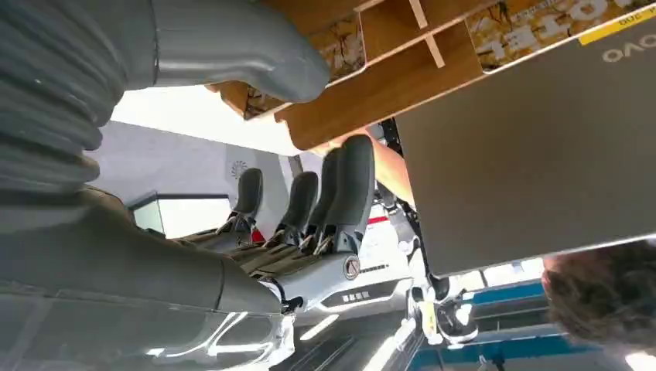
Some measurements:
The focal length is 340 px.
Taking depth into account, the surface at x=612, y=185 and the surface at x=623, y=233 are 2.9 centimeters apart.
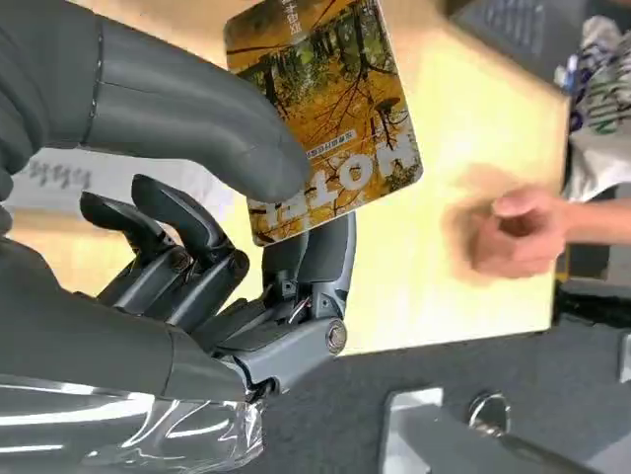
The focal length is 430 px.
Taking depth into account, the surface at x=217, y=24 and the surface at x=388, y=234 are 20.1 centimeters apart.
